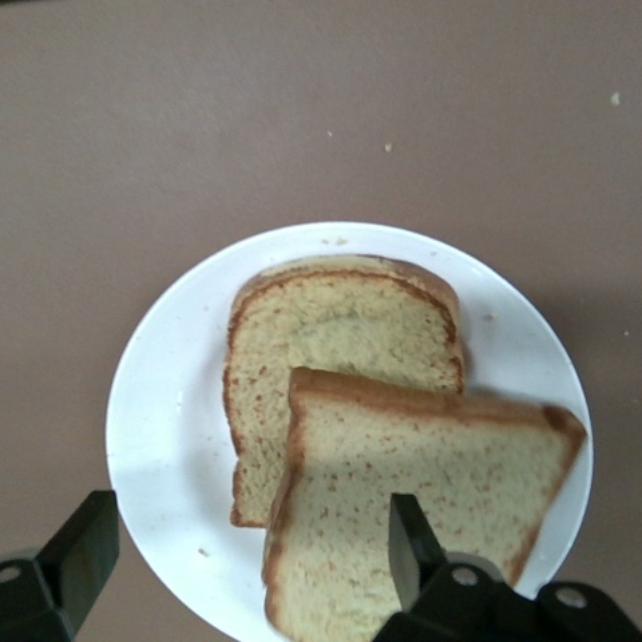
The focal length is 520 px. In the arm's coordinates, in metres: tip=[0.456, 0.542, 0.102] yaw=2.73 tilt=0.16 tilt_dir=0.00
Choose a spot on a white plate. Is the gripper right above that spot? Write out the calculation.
White plate: at (171, 458)
Going straight down, the gripper lands at: (282, 446)
Error right in the image ≈ -0.063 m
Error up in the image ≈ -0.025 m
Image right, in the arm's axes = (cos(yaw), sin(yaw)) = (cos(2.73), sin(2.73)) = (-0.916, 0.400)
Image up, in the arm's axes = (-sin(yaw), cos(yaw)) = (-0.400, -0.916)
Move = error right · image right + error up · image up = -0.063 · (-0.916, 0.400) + (-0.025) · (-0.400, -0.916) = (0.068, -0.002) m
Goal = tip + move = (0.456, 0.542) + (0.068, -0.002) = (0.524, 0.540) m
Length of the move = √(0.068² + (-0.002)²) = 0.068 m
Lined up (within 0.02 m)? 0.068 ≥ 0.02, so no
